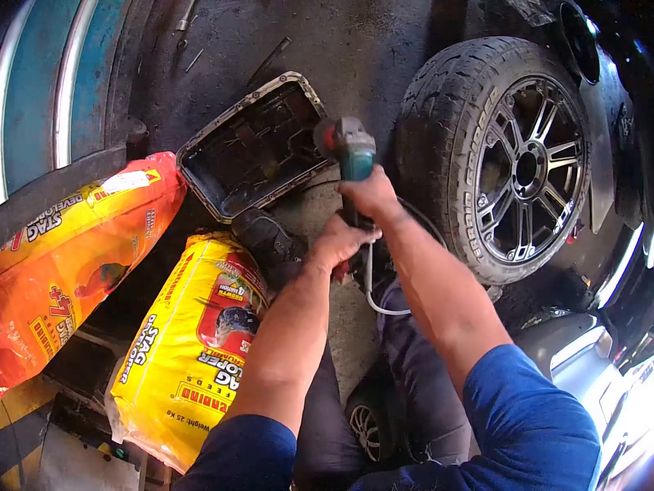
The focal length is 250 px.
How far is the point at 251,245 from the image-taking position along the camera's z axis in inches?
24.36

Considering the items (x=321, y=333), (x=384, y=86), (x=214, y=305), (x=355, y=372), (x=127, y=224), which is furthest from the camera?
(x=355, y=372)

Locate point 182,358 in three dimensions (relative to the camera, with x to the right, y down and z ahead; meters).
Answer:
(-0.264, 0.205, 0.370)

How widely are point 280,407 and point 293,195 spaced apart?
1.871ft

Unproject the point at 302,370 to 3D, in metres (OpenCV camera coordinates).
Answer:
(-0.031, 0.163, 0.300)

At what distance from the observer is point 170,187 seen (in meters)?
0.535

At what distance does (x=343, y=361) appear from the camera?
1211mm

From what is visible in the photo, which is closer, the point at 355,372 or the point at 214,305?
the point at 214,305

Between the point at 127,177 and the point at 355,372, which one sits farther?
the point at 355,372

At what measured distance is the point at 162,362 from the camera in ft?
1.122

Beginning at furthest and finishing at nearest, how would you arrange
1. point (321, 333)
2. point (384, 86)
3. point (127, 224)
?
1. point (384, 86)
2. point (127, 224)
3. point (321, 333)

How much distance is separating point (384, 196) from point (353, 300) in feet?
2.110

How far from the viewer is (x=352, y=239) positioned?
0.432m

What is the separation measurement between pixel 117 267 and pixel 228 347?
0.299m

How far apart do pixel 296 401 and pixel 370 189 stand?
1.126 ft

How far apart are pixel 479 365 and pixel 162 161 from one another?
2.593ft

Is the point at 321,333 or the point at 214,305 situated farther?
the point at 214,305

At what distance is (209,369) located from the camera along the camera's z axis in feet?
1.255

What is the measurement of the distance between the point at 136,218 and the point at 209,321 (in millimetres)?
277

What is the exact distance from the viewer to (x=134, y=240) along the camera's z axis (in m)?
0.430

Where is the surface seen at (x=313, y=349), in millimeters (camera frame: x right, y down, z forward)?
(-17, 142, 326)

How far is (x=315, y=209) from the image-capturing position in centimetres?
73.9

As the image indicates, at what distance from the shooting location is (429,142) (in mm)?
457
